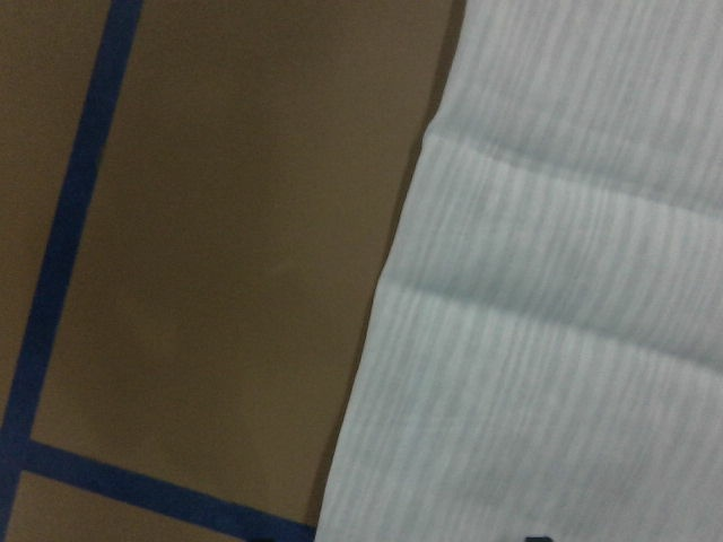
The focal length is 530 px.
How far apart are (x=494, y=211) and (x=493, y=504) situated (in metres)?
0.082

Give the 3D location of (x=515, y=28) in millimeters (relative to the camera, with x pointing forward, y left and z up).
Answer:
(147, -43, 69)

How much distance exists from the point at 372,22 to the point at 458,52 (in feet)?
0.085

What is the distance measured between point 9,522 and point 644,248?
7.96 inches

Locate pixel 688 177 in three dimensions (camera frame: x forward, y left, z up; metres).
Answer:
(0.145, -0.090, 0.027)

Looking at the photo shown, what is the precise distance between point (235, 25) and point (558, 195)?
4.12 inches

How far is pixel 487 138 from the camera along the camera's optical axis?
14.8 cm

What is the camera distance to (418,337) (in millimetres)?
148

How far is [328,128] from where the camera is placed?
0.495ft

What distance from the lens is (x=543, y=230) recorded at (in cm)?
14.7

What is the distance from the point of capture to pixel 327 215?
151 mm

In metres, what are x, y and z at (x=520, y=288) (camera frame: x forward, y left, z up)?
(0.146, -0.044, -0.004)

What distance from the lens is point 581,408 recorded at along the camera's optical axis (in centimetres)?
14.4

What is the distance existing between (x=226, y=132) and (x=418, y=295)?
0.239 feet

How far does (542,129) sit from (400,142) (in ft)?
0.131

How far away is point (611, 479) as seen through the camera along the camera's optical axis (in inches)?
5.68

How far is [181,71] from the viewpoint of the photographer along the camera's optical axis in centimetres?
15.3

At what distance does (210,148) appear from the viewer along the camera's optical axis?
15.3cm
